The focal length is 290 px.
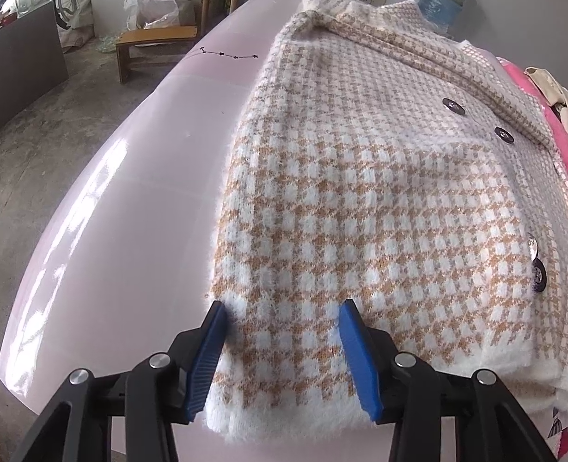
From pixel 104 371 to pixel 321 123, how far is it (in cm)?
18.0

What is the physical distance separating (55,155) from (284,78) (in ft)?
2.87

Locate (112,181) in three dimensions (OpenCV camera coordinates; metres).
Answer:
(-0.097, -0.029, 0.139)

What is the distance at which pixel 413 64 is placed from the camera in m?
0.27

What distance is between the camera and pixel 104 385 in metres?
0.07

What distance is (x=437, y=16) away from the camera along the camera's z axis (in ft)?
3.64

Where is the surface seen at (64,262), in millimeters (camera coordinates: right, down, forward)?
(-114, 16, 114)

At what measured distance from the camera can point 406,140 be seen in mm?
168

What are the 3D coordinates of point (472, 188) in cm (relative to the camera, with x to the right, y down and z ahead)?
(12.7, -2.9, 16.0)

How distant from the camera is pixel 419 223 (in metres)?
0.15

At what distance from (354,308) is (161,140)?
5.56 inches

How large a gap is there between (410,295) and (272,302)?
0.07 m

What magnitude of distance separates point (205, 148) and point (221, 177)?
0.91 inches

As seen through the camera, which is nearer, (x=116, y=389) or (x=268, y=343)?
(x=116, y=389)

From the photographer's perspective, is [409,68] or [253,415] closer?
[253,415]

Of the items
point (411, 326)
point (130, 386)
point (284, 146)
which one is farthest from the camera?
point (284, 146)

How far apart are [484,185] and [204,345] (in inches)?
7.51

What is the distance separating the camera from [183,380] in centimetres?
6.8

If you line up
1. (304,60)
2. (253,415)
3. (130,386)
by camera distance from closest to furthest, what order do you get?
(130,386), (253,415), (304,60)

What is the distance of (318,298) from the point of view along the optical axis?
12.3cm

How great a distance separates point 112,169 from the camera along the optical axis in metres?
0.14

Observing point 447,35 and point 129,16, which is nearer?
point 129,16

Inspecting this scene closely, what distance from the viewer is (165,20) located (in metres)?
0.89
